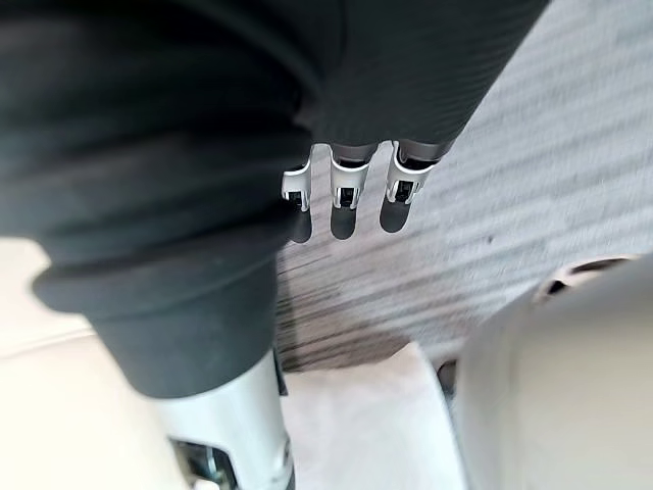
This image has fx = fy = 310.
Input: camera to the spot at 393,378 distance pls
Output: About 48.4cm
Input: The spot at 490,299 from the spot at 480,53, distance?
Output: About 50.7cm
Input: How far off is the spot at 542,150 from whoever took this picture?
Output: About 53.5cm
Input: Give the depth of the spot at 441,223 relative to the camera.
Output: About 55.8cm
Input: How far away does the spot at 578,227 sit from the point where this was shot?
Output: About 48.5cm
